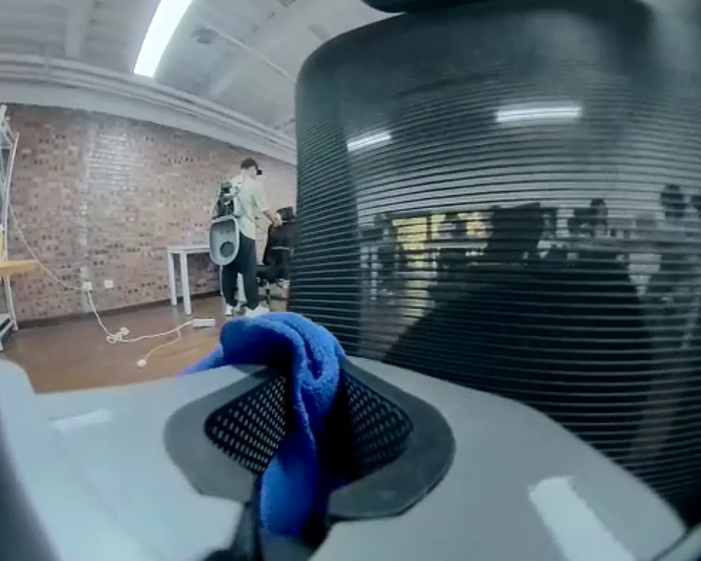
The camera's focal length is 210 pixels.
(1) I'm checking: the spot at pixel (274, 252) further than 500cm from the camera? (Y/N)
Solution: N
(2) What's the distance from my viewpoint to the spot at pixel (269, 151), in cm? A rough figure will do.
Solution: 332cm
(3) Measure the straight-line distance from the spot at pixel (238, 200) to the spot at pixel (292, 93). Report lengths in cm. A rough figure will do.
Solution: 199cm
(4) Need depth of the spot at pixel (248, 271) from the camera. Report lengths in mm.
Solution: 2004mm
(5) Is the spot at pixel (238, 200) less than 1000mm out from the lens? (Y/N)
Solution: N
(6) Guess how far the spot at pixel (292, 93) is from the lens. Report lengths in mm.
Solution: 2313mm
